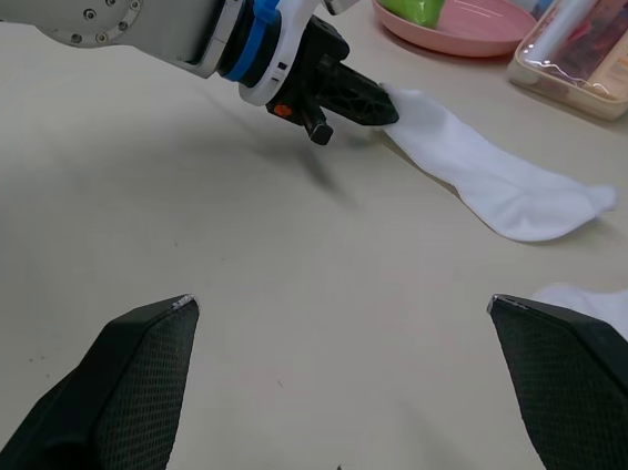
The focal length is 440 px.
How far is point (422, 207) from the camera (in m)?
0.300
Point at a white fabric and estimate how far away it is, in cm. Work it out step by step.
Location: (528, 204)
Edge pixels: (390, 126), (582, 223)
Size in pixels = sqrt((582 - 390)^2 + (223 - 126)^2) = 215 px
Real size ≈ 15.5 cm
Depth = focal length * real size / size in pixels = 440 * 15.5 / 215 = 31.7 cm
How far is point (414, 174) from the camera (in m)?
0.323
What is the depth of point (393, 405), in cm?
19.4
